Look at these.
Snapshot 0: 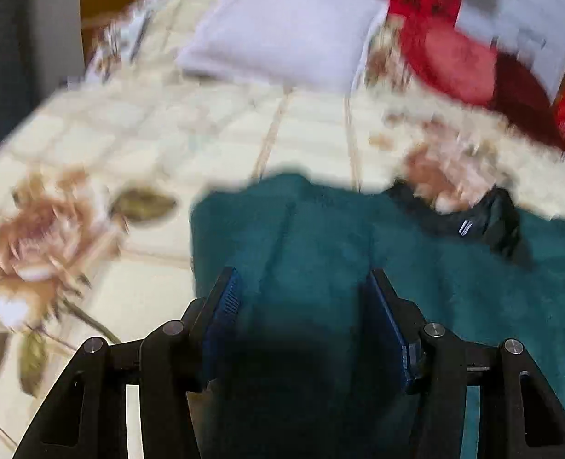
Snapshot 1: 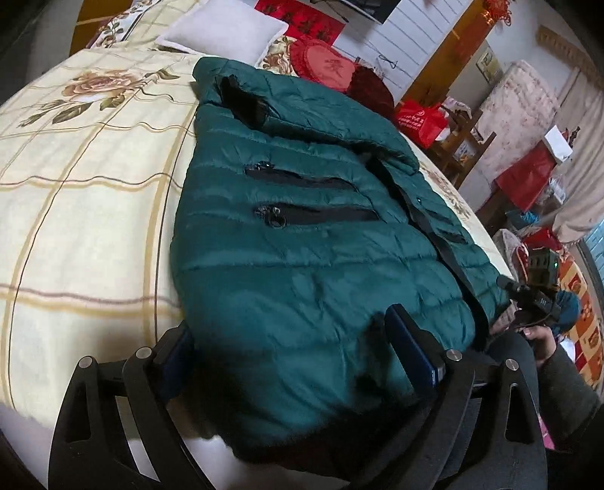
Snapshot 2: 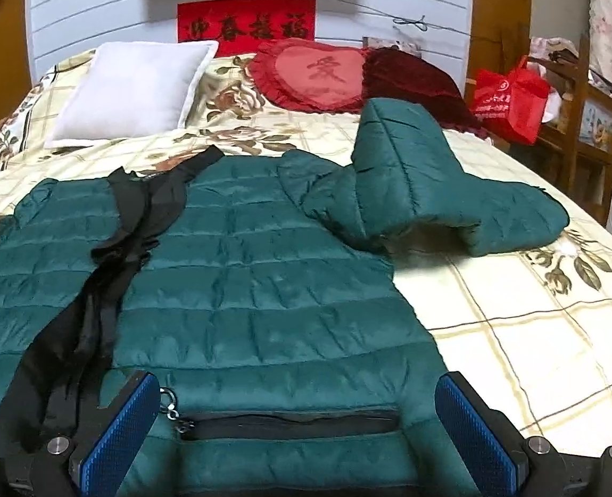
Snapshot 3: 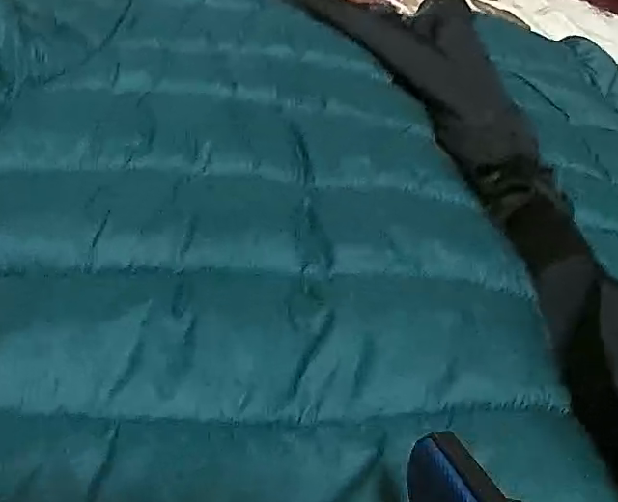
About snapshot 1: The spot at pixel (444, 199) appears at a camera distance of 0.544 meters.
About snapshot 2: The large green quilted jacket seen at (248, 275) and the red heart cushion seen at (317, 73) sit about 0.962 meters from each other.
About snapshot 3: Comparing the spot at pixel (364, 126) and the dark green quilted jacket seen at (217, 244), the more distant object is the spot at pixel (364, 126).
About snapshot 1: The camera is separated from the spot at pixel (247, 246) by 0.119 meters.
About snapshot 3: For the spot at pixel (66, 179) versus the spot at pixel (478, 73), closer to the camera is the spot at pixel (66, 179).
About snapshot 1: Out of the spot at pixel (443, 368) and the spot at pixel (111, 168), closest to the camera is the spot at pixel (443, 368).
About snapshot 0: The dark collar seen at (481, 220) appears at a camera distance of 0.225 meters.
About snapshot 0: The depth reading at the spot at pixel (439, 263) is 0.154 meters.
